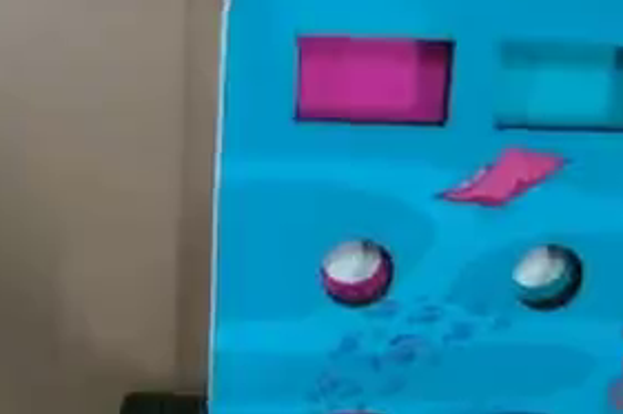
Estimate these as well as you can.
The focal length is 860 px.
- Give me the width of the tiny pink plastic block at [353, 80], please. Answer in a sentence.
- The tiny pink plastic block at [353, 80] has a width of 1.3 centimetres.
